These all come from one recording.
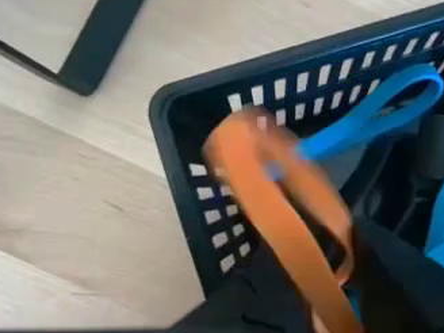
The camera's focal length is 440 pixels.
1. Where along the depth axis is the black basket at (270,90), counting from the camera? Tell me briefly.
The camera is 12.7 centimetres from the black basket at (270,90).
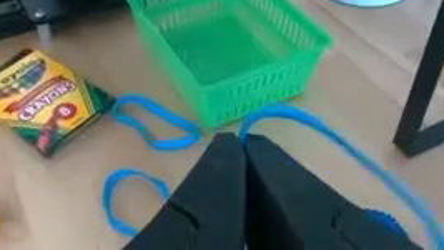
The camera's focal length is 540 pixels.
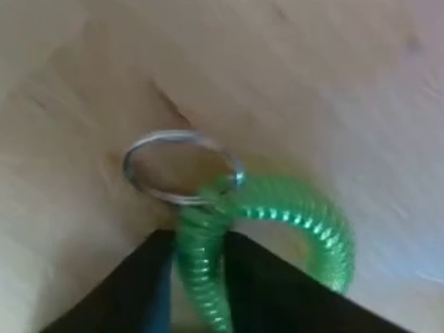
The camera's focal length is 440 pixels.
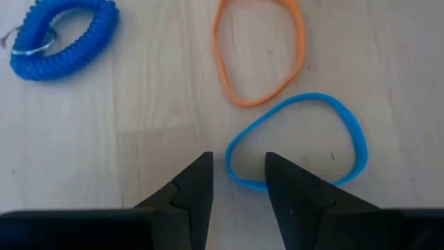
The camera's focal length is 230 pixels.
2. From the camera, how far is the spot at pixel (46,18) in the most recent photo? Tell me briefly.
Its depth is about 11.7 centimetres.
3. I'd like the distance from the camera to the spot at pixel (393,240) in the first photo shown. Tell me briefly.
Close to 8.6 centimetres.
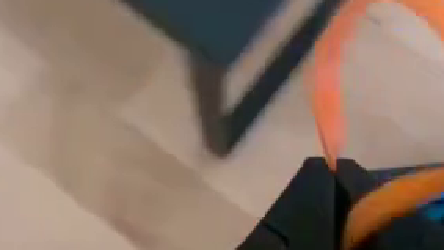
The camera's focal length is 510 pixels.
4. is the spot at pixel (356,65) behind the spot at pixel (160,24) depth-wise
yes
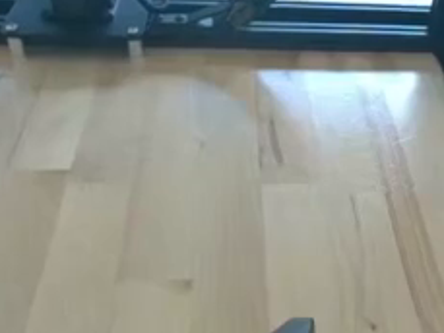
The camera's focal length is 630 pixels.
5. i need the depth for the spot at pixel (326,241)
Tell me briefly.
Around 44.1 centimetres.
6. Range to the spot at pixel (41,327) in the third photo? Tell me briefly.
I'd say 10.1 centimetres.
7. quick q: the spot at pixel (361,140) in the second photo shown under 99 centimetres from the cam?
yes
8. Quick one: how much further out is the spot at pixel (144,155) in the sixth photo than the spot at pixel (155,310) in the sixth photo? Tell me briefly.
12.6 centimetres.
